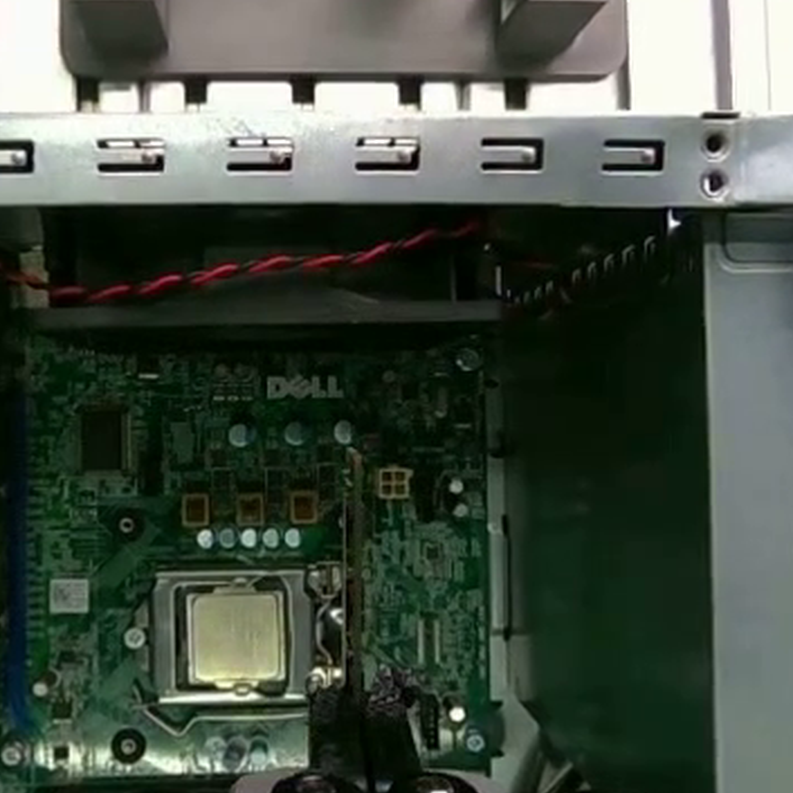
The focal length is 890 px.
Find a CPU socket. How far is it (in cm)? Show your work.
Location: (230, 630)
Endpoints: (153, 636), (313, 636)
Span in pixels = 313 - 153 = 160 px
Actual span ≈ 5.3 cm
Depth = focal length × actual span / span in pixels = 890 × 5.3 / 160 = 29.5 cm
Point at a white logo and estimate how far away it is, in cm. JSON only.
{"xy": [281, 385], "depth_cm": 30.7}
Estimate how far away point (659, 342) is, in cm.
19.0
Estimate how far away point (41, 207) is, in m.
0.152
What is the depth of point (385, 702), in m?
0.153
